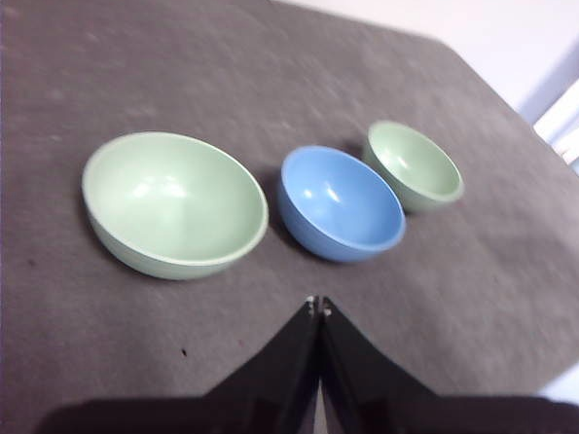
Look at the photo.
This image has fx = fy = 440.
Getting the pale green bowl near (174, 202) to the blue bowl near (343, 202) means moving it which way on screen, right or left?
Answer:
Right
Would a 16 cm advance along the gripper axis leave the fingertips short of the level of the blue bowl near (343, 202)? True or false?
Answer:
True
